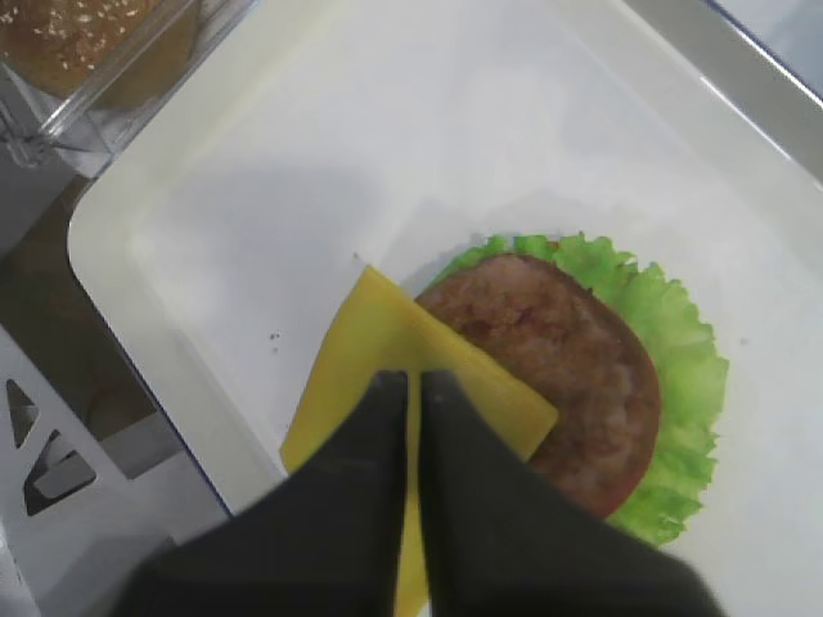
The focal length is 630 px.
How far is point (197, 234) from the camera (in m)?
0.290
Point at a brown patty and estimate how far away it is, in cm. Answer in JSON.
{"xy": [524, 311], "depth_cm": 20.3}
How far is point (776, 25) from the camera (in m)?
0.226
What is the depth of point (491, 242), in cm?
22.4
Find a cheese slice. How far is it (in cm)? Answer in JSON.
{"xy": [512, 410], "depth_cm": 19.4}
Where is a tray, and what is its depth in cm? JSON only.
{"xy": [399, 131], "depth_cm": 26.4}
